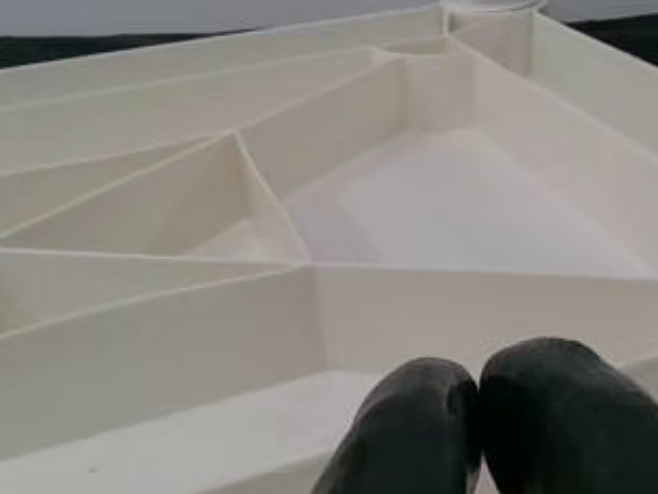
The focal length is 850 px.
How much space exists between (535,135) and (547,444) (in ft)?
0.776

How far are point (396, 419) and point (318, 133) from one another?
0.822 ft

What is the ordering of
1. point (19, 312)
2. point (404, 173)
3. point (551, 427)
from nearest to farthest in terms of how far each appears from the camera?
point (551, 427) < point (19, 312) < point (404, 173)

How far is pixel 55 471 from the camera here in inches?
7.55

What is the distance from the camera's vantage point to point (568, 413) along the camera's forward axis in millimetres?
75

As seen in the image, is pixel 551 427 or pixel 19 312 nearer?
pixel 551 427

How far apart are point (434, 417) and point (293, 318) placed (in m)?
0.135

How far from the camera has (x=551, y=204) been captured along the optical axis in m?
0.286

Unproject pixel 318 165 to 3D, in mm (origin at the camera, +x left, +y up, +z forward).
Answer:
(3, 30, 319)

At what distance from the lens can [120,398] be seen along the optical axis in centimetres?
20.0

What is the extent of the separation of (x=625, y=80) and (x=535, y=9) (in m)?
0.101

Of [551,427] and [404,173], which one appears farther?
[404,173]

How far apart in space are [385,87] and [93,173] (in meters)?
0.113

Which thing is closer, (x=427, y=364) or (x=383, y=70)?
(x=427, y=364)

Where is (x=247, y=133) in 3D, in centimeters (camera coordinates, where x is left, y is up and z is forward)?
(2.7, 3.8, 29.6)

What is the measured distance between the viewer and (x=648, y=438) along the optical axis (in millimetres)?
69

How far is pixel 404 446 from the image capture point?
0.230ft

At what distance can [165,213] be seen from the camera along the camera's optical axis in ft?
0.903

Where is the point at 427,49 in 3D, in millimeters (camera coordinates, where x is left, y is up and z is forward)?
(-42, 82, 356)

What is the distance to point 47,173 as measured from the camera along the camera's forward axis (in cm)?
29.0

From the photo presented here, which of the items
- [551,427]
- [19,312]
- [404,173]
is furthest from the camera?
[404,173]

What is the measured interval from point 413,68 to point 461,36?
43 mm

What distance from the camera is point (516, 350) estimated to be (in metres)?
0.092
